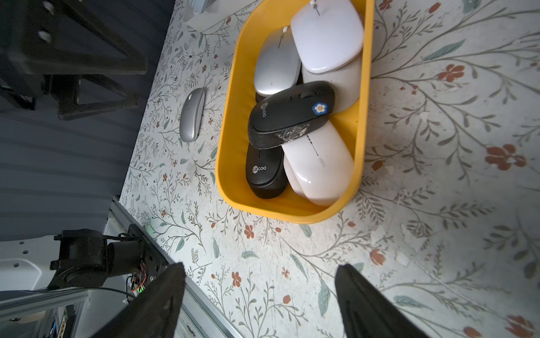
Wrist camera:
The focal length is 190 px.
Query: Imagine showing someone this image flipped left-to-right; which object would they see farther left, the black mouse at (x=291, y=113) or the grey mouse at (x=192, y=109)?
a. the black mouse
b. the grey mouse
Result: a
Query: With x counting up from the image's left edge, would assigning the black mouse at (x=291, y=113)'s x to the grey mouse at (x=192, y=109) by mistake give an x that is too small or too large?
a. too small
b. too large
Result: b
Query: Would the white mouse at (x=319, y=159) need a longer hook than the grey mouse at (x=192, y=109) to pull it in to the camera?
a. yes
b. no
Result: b
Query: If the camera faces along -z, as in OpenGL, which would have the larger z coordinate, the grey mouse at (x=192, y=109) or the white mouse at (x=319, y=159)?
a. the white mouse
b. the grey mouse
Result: a
